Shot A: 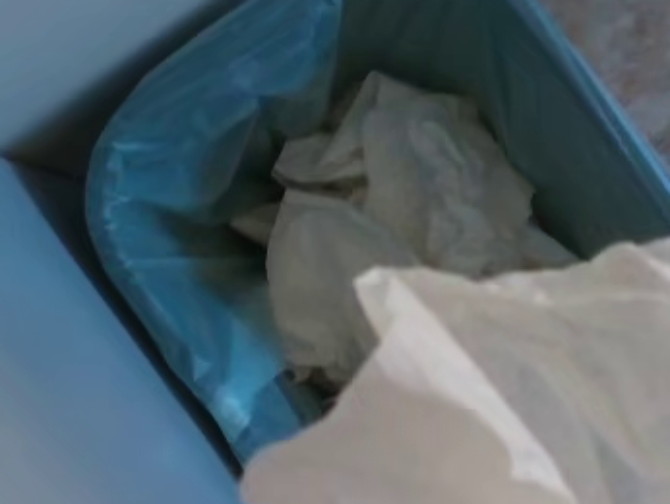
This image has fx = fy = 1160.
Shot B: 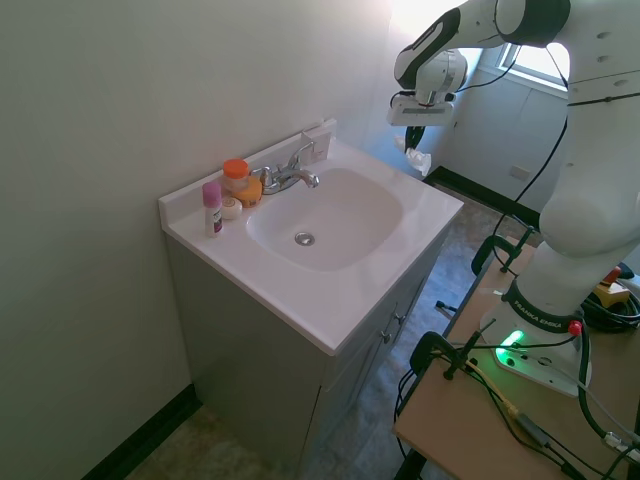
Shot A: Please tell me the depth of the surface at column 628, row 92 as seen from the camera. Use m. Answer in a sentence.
The depth is 0.976m.

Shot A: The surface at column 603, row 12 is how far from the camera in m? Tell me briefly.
0.975m from the camera.

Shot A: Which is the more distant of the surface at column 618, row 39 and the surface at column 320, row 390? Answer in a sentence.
The surface at column 618, row 39 is the farther one.

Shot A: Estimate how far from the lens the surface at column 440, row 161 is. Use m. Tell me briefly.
Roughly 0.760m.

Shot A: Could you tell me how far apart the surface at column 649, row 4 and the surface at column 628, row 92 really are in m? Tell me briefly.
About 0.075m, straight-line.

